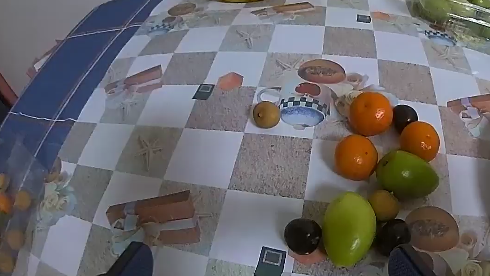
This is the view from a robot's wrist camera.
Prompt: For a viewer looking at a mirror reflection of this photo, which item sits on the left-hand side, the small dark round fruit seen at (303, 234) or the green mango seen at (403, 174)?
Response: the green mango

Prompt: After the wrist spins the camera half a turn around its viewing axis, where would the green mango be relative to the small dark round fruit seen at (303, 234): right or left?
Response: left

